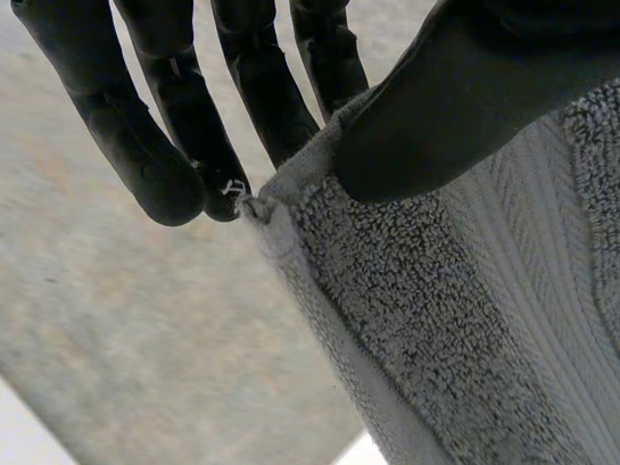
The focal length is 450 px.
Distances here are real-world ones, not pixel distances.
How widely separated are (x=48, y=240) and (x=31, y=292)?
7.5cm

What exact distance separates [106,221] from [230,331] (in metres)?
0.238

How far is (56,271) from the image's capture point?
61.0 centimetres

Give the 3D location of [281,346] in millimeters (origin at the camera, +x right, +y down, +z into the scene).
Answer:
(-43, 169, 667)

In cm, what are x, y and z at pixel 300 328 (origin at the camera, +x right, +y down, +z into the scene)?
(-1.4, 14.4, 67.8)

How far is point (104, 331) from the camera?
2.023 feet

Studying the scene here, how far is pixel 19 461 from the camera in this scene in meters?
0.567

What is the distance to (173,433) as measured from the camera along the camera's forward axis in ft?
2.050

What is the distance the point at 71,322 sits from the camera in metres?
0.609

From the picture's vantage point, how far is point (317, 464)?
663 mm

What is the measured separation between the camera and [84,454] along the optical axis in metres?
0.600

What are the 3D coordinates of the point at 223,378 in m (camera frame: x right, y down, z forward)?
(-0.125, 0.211, 0.645)

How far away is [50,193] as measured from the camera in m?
0.616

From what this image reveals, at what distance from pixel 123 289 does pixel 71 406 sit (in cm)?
17.1

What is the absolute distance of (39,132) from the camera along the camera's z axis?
0.619m

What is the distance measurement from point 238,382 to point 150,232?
0.827 feet

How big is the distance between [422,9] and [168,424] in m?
0.783

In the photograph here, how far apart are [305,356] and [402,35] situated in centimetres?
55.5
